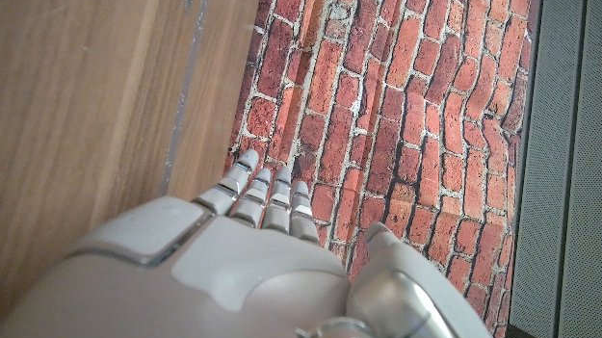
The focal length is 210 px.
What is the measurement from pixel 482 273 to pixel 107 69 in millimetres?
822

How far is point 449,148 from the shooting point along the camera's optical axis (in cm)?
59.7

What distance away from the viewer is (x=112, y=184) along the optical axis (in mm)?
152

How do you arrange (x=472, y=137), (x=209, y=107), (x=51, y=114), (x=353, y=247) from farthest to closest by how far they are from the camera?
(x=472, y=137), (x=353, y=247), (x=209, y=107), (x=51, y=114)

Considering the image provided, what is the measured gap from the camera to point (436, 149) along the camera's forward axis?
590 mm

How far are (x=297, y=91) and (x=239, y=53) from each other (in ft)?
0.53

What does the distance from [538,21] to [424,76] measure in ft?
4.41

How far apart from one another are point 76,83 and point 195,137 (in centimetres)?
17.2

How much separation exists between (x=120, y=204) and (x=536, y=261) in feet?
5.42

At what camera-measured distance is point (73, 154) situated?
11.9 centimetres

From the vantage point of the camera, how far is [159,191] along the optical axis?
0.715 ft

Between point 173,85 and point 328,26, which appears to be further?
point 328,26

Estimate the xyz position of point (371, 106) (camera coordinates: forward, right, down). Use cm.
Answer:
(58.8, 19.2, -15.7)

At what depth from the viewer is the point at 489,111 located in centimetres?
65.2

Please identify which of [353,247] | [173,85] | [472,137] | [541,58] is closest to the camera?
[173,85]

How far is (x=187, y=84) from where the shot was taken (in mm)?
238

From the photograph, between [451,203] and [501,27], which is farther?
[501,27]

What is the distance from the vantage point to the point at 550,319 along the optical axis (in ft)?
3.16

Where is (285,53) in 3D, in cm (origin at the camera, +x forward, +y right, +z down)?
(54.9, -3.8, -26.7)

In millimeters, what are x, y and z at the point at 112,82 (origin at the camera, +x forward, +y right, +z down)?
(137, -117, -50)

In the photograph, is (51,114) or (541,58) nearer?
(51,114)

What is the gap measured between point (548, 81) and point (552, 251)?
0.84 meters

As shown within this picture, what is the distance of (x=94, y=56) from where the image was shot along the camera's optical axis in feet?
0.40
